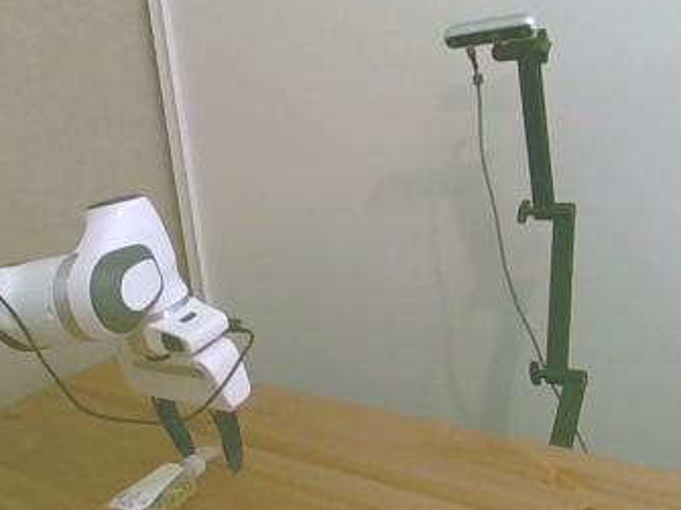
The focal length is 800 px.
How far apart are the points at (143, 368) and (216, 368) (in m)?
0.145
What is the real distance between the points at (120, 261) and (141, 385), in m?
0.245
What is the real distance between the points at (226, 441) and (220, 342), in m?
0.129
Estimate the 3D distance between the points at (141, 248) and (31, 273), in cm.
11.8
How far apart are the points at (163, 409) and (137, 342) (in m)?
0.134
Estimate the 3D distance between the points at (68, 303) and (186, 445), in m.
0.302
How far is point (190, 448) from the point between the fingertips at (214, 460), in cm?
4.1
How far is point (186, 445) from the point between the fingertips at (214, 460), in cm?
4.4
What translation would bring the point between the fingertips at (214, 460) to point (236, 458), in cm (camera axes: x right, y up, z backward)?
2.8, 1.3, 4.3
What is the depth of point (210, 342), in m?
0.870
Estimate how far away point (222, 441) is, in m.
0.934
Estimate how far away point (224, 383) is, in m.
0.867
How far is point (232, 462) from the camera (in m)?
0.940
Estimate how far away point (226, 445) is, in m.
0.931
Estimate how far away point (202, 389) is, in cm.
90.0
